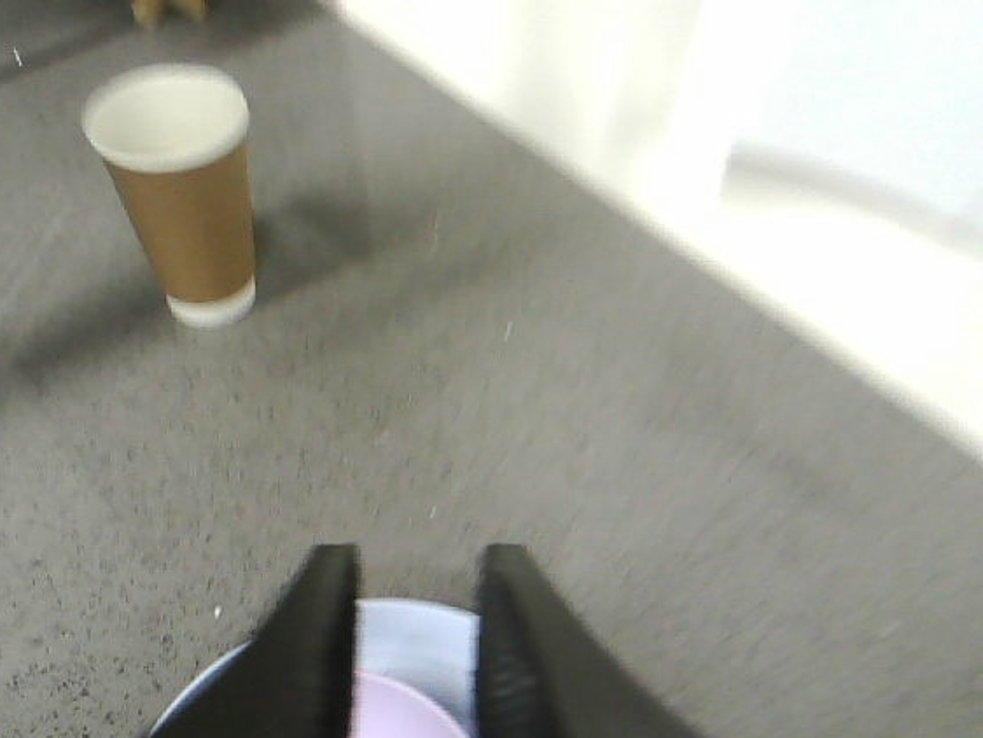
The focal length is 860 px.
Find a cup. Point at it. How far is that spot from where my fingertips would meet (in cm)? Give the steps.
Where the fingertips would meet: pixel (423, 605), depth ≈ 12.0 cm
Cup: pixel (165, 123), depth ≈ 52.6 cm
Ahead = object depth - fingertip depth = 52.6 - 12.0 = 40.6 cm
Right of the fingertips ≈ -15.6 cm
Down from the fingertips ≈ -19.1 cm
Total distance = sqrt(ahead^2 + right^2 + down^2) = sqrt(40.6^2 + (-15.6)^2 + (-19.1)^2) = 47.5 cm
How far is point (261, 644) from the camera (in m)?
0.096
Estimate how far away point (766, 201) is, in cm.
55.2
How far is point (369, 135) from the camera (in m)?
0.722
